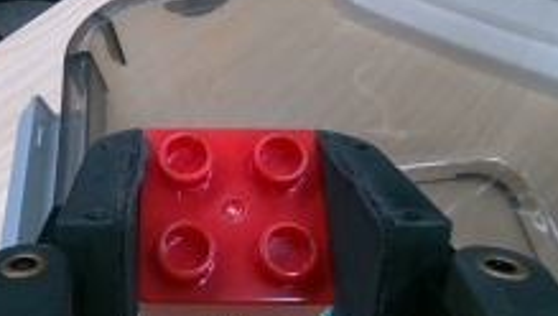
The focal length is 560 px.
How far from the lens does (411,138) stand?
0.335m

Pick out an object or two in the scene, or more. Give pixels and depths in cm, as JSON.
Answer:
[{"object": "red brick", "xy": [233, 215], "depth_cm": 10.3}, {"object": "bin", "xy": [352, 8], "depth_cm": 24.4}]

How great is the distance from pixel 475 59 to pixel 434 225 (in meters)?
0.245

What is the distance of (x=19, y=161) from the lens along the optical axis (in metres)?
0.190

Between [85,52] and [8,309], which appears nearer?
[8,309]

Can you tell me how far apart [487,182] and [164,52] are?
192 mm

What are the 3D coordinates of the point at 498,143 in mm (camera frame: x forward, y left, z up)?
(338, -121, 8)

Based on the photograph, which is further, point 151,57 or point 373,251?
point 151,57

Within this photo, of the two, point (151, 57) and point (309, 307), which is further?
point (151, 57)

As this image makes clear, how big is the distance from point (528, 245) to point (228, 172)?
0.236m

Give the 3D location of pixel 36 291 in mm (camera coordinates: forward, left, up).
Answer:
(62, 29, -16)

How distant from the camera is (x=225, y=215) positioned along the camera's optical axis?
10.2 cm

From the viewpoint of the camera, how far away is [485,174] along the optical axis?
32.5 cm

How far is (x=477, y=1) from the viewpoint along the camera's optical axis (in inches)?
9.88

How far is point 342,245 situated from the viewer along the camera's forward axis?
0.307 feet

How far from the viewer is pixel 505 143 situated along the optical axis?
33.9 centimetres

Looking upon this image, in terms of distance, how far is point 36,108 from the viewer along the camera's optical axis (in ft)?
0.668

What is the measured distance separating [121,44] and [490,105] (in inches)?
9.00
